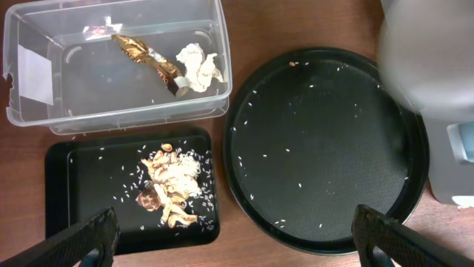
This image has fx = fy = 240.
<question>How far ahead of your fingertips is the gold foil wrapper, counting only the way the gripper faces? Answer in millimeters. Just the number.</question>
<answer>371</answer>
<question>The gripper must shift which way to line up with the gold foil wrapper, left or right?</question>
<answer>left</answer>
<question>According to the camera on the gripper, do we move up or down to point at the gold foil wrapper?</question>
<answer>up</answer>
